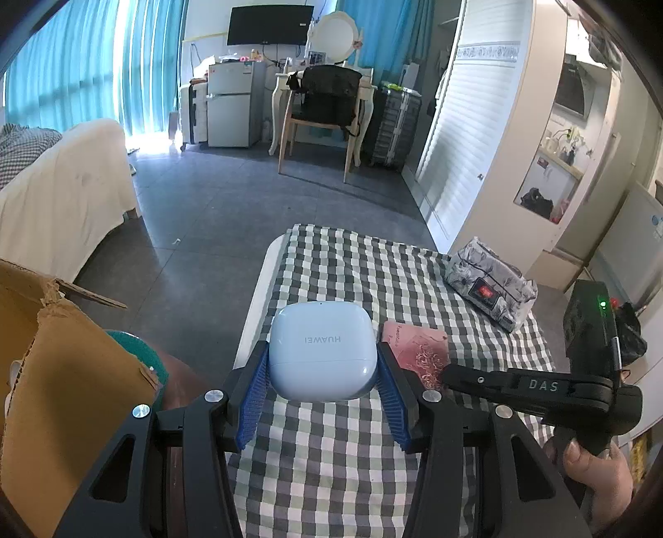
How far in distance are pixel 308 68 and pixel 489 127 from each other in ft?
3.179

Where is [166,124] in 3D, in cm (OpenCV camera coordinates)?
(-169.6, -175.4, 200.9)

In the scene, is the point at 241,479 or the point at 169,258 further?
the point at 169,258

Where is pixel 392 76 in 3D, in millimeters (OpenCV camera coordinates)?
(597, -1745, 1558)

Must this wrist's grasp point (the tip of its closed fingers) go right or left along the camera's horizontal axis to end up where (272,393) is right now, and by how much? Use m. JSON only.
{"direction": "left", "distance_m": 0.037}

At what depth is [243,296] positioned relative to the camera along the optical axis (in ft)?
2.904

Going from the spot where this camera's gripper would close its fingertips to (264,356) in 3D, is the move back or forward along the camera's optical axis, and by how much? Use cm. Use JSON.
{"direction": "back", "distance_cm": 2.7}

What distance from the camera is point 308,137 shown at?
6.787 feet

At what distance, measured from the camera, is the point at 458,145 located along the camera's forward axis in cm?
103.7

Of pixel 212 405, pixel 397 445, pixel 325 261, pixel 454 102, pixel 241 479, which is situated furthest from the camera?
pixel 454 102

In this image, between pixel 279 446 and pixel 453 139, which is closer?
pixel 279 446

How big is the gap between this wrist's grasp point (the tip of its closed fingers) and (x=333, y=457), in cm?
9.0

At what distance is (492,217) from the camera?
3.007ft

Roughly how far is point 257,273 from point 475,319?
2.732 ft

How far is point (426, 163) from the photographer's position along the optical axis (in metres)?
1.466

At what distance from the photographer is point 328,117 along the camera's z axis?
125.3cm

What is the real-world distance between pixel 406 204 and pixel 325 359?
1.640 m

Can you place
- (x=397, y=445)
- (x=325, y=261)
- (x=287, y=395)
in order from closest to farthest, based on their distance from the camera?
1. (x=287, y=395)
2. (x=397, y=445)
3. (x=325, y=261)

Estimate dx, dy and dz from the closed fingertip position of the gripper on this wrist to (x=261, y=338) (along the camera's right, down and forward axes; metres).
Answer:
(-0.051, 0.013, 0.084)

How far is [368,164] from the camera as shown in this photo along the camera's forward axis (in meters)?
1.900

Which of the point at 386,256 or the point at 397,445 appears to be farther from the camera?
the point at 386,256

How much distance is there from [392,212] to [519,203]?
0.755m

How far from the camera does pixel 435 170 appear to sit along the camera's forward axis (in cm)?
133.0

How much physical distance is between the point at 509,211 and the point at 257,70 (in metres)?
2.029

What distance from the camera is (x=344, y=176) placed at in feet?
5.218

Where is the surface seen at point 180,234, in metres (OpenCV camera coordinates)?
(-0.671, -0.233, 1.066)

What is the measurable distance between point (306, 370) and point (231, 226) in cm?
116.8
